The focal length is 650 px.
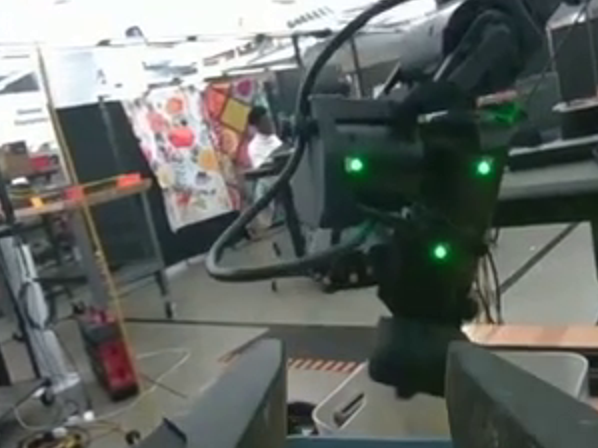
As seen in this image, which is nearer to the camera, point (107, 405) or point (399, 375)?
point (399, 375)

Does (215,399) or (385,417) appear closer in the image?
(215,399)

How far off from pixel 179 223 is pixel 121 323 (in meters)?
2.210

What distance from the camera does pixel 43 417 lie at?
3111mm

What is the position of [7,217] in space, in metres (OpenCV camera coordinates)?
(-1.458, -0.032, 3.255)

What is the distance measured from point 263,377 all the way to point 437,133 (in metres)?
0.314

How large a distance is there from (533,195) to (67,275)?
360.3cm

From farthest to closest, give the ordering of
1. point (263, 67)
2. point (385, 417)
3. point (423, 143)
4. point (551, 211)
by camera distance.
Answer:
point (263, 67), point (551, 211), point (385, 417), point (423, 143)

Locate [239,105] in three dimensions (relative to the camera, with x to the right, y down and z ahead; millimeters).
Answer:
(-516, -1022, 5673)

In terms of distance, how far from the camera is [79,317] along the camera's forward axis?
3.557 m

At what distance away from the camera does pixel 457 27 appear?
0.387m

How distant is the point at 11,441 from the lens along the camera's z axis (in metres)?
2.900

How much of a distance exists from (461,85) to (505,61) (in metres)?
0.028

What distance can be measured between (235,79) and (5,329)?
9.570 feet

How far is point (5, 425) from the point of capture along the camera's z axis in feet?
9.933

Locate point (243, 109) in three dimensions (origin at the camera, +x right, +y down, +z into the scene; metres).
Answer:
(-0.484, -0.992, 5.699)

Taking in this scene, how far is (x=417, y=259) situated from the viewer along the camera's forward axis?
1.330 feet

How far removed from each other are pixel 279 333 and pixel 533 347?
304.4cm

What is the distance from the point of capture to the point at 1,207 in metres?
3.334

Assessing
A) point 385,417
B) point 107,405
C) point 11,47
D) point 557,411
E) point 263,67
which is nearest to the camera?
point 557,411

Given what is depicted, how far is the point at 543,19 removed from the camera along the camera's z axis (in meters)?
0.396

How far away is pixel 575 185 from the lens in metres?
0.912

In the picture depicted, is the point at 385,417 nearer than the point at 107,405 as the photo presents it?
Yes
